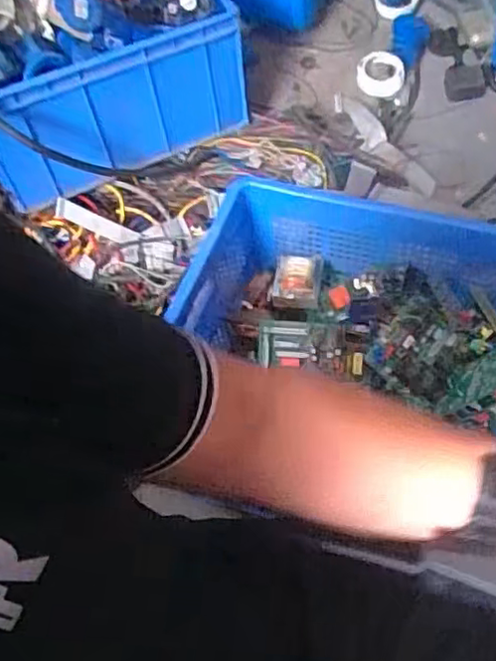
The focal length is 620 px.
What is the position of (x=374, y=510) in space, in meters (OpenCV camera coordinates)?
(0.078, 0.111, 0.364)

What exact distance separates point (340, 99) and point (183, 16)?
0.402 meters

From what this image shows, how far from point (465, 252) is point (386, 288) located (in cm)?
14.0

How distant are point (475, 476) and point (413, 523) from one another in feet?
0.160

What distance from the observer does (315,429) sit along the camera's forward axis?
371 millimetres

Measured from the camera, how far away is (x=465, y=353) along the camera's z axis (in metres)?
0.951

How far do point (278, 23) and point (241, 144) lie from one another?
1.258ft

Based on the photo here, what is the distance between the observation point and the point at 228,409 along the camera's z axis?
376mm

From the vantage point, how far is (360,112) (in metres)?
1.476

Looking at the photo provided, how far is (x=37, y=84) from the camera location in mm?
1200

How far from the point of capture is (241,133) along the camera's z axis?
4.564ft

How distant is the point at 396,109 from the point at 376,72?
94mm

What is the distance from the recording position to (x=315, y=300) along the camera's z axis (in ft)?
3.379

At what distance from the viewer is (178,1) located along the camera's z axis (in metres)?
1.270

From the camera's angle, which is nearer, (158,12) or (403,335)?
(403,335)

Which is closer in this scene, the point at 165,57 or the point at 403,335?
the point at 403,335

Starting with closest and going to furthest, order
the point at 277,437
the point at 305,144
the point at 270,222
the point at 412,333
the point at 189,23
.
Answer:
the point at 277,437 → the point at 412,333 → the point at 270,222 → the point at 189,23 → the point at 305,144

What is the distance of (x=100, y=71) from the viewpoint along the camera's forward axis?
4.046 feet

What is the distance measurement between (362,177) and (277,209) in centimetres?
43.6

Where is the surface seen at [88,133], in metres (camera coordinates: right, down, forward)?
(-0.278, -0.343, 1.297)

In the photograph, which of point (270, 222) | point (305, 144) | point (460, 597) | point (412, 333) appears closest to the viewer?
point (460, 597)

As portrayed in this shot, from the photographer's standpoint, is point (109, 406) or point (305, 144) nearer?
point (109, 406)

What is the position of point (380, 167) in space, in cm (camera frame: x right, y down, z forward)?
(29.7, -34.3, 141.6)
